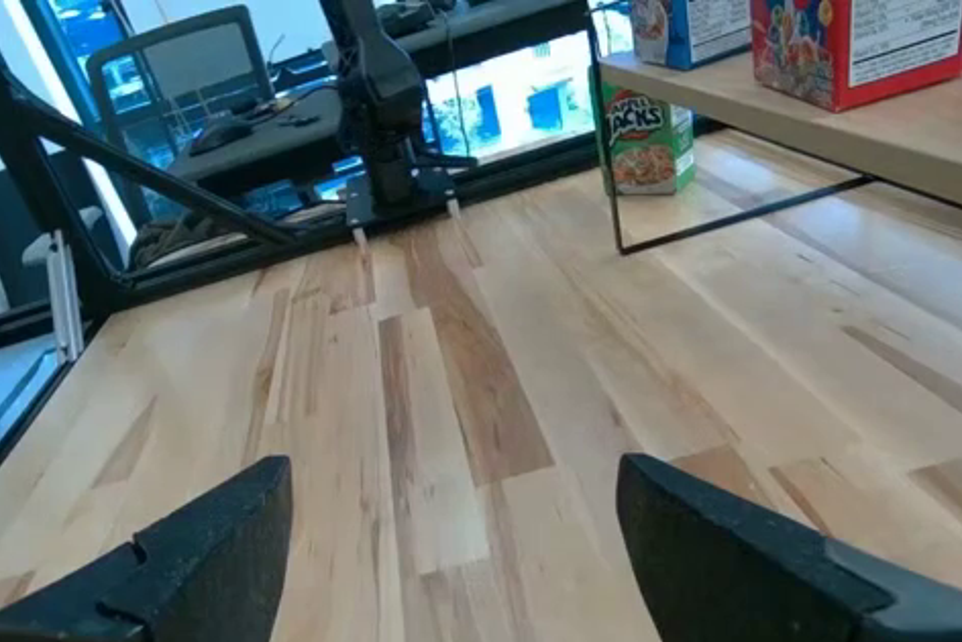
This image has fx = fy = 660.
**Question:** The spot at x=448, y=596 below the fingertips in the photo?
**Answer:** Yes.

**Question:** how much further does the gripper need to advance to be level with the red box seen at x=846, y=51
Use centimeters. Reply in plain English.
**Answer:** For the fingertips to be even with the red box seen at x=846, y=51, the arm must advance 16.0 cm.

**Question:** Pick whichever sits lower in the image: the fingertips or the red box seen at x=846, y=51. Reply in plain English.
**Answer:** The fingertips are lower in the image.

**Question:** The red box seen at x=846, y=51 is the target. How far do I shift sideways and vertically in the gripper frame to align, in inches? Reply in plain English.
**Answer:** The in-plane displacement from the gripper axis to the red box seen at x=846, y=51 amounts to 5.8 in right and 3.1 in up.

